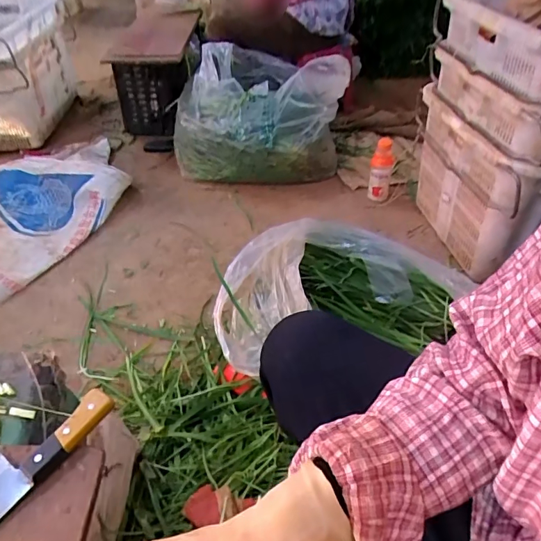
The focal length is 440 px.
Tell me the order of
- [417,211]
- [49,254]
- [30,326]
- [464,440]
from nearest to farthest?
1. [464,440]
2. [30,326]
3. [49,254]
4. [417,211]

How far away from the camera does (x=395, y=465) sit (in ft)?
0.969

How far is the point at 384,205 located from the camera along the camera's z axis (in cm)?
134.2

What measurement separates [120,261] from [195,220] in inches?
10.19

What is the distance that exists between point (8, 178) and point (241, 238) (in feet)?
2.359

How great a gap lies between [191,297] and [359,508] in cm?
86.2

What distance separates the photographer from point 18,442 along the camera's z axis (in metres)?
0.456

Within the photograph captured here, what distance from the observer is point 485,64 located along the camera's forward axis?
892mm

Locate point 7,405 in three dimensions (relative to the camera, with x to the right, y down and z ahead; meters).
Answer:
(-0.292, 0.150, 0.486)

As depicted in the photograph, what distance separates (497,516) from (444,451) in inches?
4.10

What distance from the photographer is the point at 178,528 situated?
596 mm

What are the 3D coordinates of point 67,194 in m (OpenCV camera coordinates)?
(-0.603, -0.227, 1.301)

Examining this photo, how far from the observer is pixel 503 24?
79.3 centimetres

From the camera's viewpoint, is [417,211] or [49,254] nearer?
[49,254]

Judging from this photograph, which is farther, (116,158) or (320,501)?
(116,158)

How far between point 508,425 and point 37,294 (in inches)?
43.28

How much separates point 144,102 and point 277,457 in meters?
1.361

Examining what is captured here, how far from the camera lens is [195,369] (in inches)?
36.41

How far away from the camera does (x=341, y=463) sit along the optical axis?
0.289 m

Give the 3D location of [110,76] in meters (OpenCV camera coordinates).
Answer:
(-0.691, -0.839, 1.892)

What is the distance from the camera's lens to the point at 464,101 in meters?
1.002

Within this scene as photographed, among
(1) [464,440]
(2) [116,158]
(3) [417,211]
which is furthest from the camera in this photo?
(2) [116,158]

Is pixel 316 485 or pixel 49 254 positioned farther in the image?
pixel 49 254
